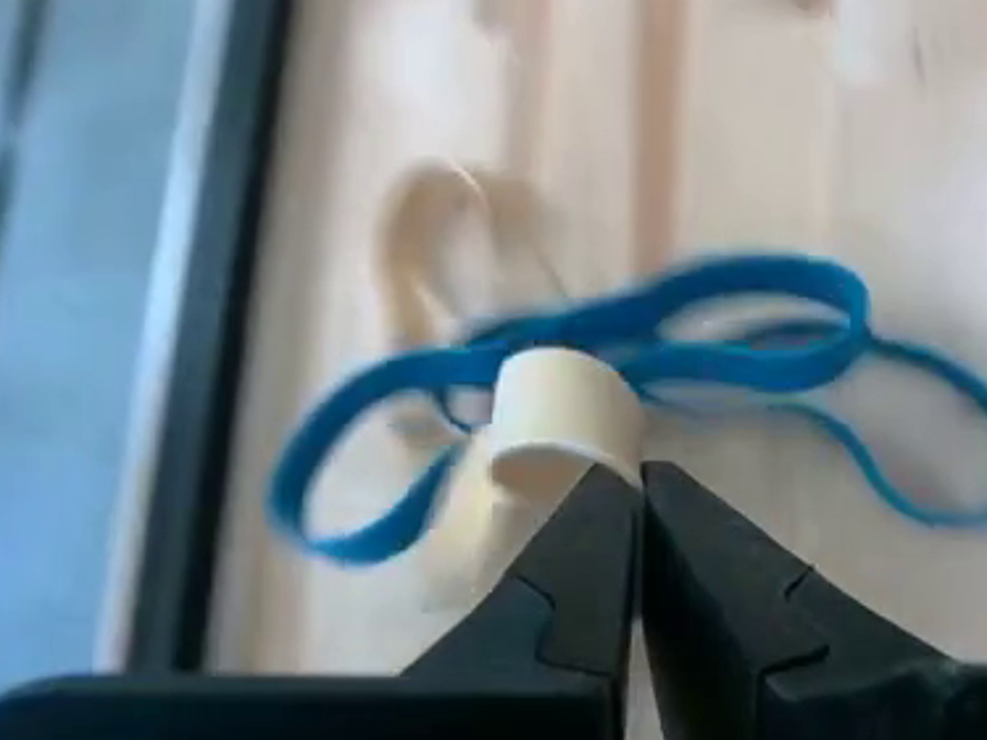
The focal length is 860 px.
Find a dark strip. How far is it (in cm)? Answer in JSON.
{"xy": [190, 485], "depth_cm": 26.9}
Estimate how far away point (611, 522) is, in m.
0.09
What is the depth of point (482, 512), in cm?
12.6
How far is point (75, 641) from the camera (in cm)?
138.3
